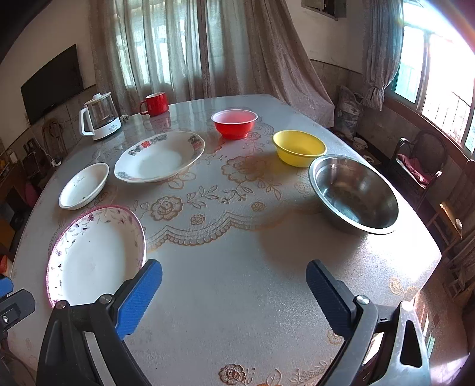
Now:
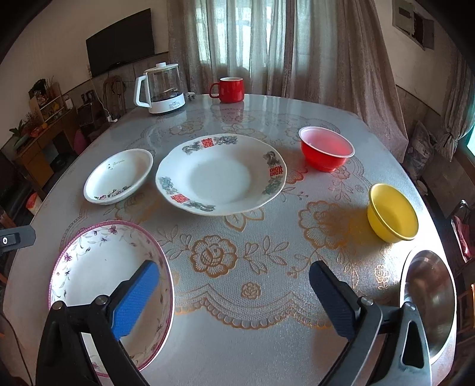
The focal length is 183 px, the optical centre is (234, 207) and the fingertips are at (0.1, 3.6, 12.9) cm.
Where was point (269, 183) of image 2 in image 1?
[193, 153]
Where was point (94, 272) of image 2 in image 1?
[82, 255]
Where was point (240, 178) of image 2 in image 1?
[174, 159]
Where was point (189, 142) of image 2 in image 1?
[132, 147]
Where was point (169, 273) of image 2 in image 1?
[140, 224]
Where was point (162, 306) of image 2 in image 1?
[137, 248]
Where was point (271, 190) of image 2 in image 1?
[195, 156]
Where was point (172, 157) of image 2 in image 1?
[122, 159]
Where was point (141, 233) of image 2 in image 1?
[112, 209]
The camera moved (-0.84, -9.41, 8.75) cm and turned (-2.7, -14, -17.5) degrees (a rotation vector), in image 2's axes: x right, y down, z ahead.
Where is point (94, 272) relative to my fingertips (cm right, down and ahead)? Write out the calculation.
In image 1: (82, 255)
Lens distortion: too large to triangulate
Depth ≈ 18.4 cm
Right of the camera ≈ -19.2 cm
Down from the camera ≈ 8.9 cm
From the fingertips = (right, down, depth) - fingertips = (-19.2, 8.9, 18.4) - (0.1, 3.6, 12.9) = (-19.3, 5.3, 5.5) cm
Between the fingers? no
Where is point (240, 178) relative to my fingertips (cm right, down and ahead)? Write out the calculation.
In image 1: (174, 159)
Lens distortion: too large to triangulate
Depth ≈ 29.6 cm
Right of the camera = (x - centre x) · depth / focal length = (240 - 234) · 29.6 / 183 = 1.0 cm
Down from the camera = (y - centre y) · depth / focal length = (178 - 207) · 29.6 / 183 = -4.7 cm
From the fingertips = (right, down, depth) - fingertips = (1.0, -4.7, 29.6) - (0.1, 3.6, 12.9) = (0.9, -8.3, 16.7) cm
Between the fingers? no
